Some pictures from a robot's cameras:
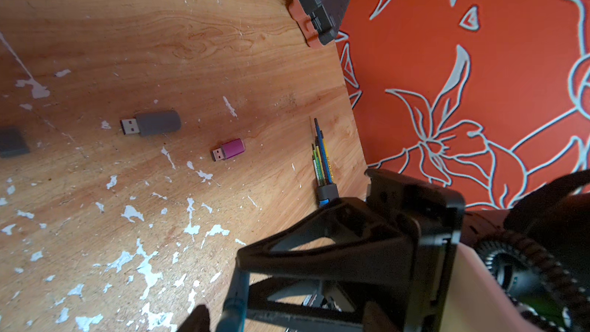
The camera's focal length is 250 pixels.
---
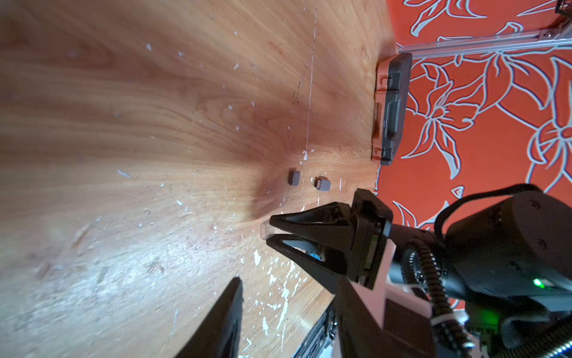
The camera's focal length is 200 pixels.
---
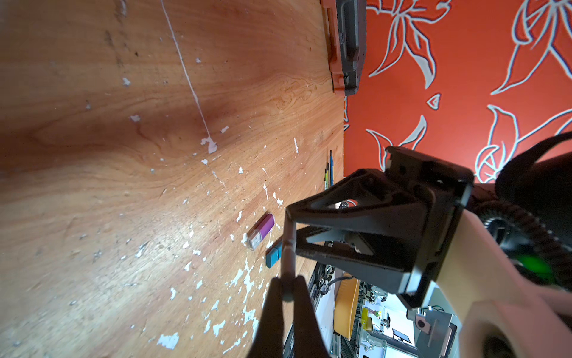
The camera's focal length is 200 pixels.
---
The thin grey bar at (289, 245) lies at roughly 0.116 m from the camera.
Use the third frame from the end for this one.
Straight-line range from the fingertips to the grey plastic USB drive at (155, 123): 0.203 m.
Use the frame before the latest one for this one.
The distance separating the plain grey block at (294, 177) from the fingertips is 0.165 m.
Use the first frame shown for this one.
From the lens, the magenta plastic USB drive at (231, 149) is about 0.294 m away.
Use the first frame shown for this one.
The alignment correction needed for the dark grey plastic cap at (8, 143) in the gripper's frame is 0.177 m left and 0.033 m up.
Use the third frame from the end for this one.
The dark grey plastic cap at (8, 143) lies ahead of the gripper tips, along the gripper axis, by 0.088 m.
